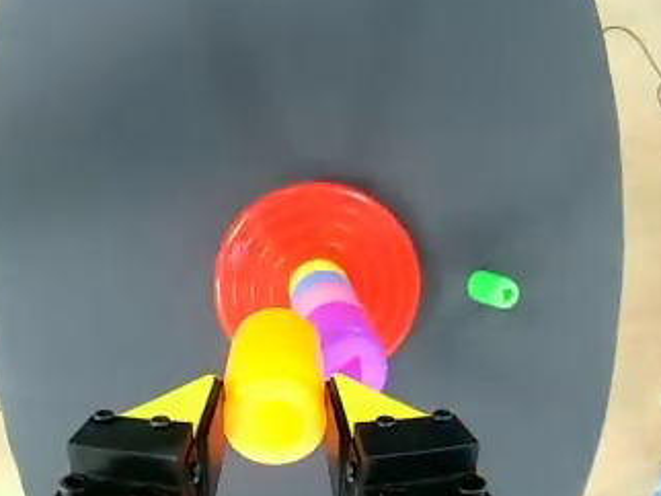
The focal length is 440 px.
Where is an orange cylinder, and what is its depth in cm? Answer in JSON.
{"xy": [276, 388], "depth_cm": 10.5}
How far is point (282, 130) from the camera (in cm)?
36.5
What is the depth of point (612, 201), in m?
0.367
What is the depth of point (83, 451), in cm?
7.1
